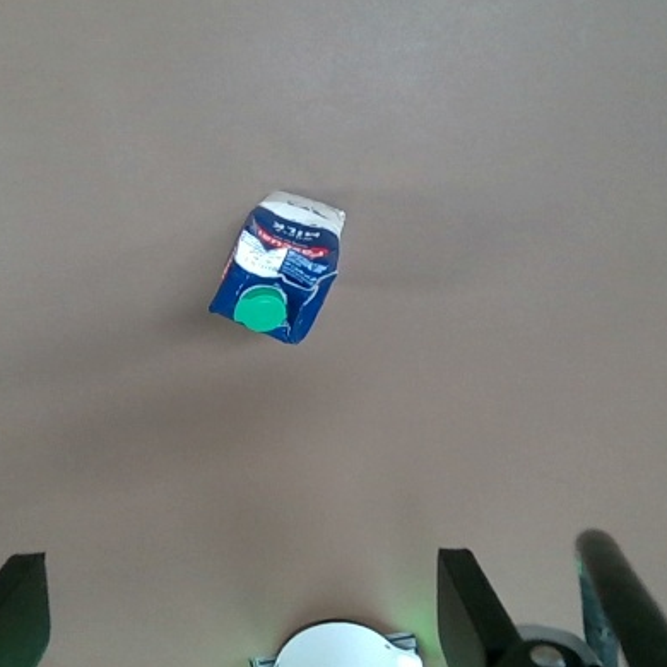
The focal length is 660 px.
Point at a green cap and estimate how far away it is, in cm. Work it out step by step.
Location: (260, 305)
Endpoints: (235, 308), (284, 308)
Span in pixels = 284 − 235 = 49 px
Physical span ≈ 3.4 cm
Distance from the camera = focal length × physical span / span in pixels = 660 × 3.4 / 49 = 45.8 cm
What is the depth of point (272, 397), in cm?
67.1
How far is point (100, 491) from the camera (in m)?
0.702
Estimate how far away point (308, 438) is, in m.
0.681
